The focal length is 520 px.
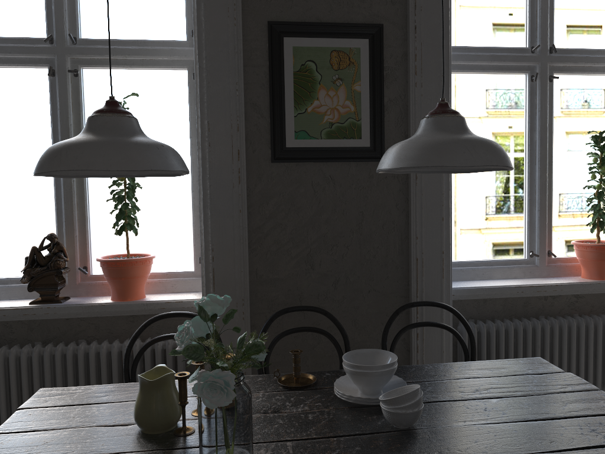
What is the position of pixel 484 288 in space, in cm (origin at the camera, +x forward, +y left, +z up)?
(269, -82, -32)

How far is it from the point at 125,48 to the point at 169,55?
213 mm

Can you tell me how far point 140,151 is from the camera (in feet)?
4.09

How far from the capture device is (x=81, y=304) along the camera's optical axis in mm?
2435

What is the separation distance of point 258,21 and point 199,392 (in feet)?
5.58

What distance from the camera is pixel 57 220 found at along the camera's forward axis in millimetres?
2612

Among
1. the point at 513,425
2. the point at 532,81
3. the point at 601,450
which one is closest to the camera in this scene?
the point at 601,450

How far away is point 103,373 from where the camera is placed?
7.90 feet

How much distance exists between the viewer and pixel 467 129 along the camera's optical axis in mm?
1429

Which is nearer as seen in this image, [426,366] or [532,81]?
[426,366]

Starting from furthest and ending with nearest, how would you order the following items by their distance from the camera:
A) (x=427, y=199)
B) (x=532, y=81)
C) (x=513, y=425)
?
(x=532, y=81)
(x=427, y=199)
(x=513, y=425)

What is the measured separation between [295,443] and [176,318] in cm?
132

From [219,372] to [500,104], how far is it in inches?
246

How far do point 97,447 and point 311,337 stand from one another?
3.80 ft

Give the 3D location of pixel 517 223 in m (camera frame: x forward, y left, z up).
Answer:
(6.73, -2.48, 0.05)

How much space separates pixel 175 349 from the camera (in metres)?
1.30

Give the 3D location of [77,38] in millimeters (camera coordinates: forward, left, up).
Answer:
(2576, 1218, 926)

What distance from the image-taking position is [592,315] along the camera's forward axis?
2.78 m

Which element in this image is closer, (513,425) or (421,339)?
(513,425)

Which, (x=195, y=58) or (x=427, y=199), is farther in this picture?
(x=427, y=199)

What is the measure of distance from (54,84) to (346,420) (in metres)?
2.15

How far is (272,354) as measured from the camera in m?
2.40

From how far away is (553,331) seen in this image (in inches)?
107
